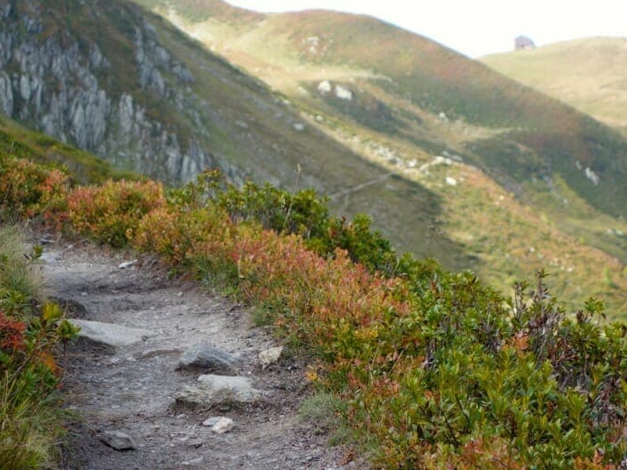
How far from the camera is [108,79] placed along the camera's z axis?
7298 cm

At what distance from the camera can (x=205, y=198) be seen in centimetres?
1271

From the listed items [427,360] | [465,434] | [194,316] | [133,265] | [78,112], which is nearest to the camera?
[465,434]

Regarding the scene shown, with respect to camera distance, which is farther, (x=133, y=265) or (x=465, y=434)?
(x=133, y=265)

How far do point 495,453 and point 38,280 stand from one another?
229 inches

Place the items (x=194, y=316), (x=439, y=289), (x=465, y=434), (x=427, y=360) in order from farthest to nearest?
(x=194, y=316) > (x=439, y=289) > (x=427, y=360) > (x=465, y=434)

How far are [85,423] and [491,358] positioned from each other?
3196mm

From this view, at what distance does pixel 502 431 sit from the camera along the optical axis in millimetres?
4134

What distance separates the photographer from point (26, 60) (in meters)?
66.0

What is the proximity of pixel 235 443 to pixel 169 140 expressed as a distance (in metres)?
68.8

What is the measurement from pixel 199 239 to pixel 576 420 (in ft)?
23.3

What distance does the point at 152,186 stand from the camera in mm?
14547

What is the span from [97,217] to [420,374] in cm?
952

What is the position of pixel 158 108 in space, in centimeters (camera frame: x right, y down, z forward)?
(-1778, -1446, 7532)

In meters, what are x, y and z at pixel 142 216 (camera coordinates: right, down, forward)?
(-3.36, -0.37, 12.90)

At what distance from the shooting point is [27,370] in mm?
4192

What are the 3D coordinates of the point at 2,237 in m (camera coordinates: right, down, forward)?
(-4.01, 0.03, 8.29)

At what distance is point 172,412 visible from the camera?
6155mm

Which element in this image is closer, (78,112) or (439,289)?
(439,289)

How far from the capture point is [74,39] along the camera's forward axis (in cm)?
7090

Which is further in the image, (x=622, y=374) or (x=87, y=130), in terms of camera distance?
(x=87, y=130)

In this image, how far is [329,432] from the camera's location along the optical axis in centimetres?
563

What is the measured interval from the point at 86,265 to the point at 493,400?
9.11 m
